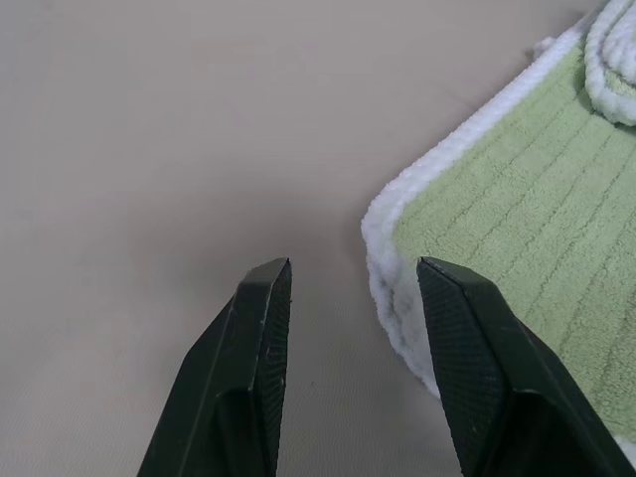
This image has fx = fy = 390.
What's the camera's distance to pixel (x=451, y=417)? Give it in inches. 3 inches
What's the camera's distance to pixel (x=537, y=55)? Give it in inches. 9 inches
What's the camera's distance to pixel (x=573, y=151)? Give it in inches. 7 inches
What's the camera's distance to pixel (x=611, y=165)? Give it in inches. 7 inches
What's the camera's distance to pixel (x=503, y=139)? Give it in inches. 6 inches
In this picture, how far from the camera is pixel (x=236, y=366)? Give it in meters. 0.06 meters
